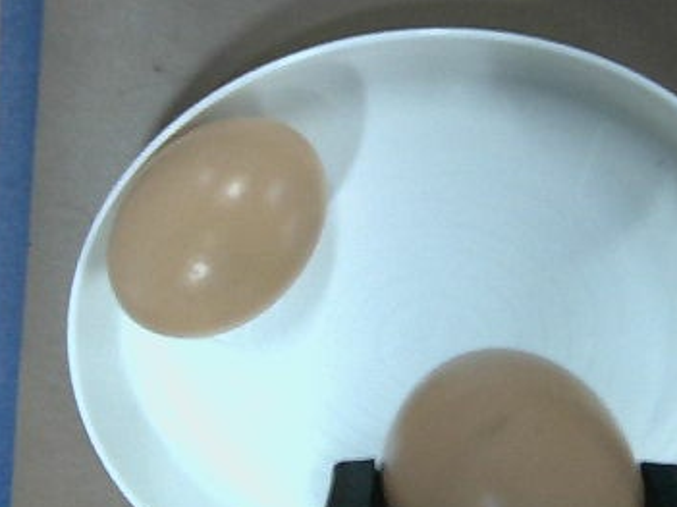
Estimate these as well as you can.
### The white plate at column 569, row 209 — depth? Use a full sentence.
From the viewpoint of this photo, the white plate at column 569, row 209 is 0.216 metres away.

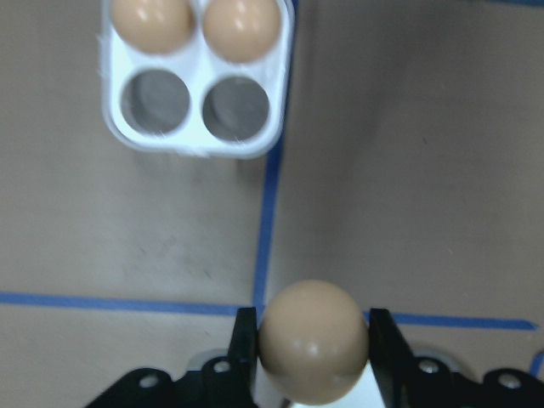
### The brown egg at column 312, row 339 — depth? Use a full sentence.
From the viewpoint of this photo, the brown egg at column 312, row 339 is 0.132 metres away.

